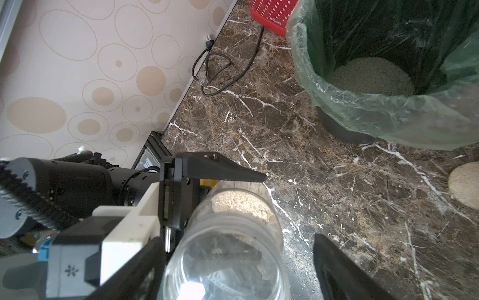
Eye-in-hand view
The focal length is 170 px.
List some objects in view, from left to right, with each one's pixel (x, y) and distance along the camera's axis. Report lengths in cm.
1. beige round object: [102, 96], 53.9 cm
2. beige round object: [151, 80], 61.3 cm
3. beige round object: [218, 14], 65.1 cm
4. red plastic basket: [274, 15], 43.7 cm

